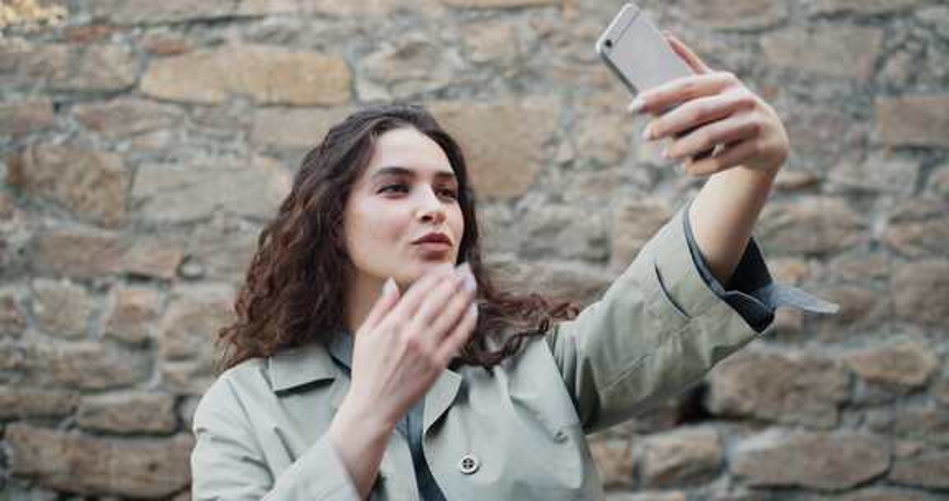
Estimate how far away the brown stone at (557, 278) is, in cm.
272.9
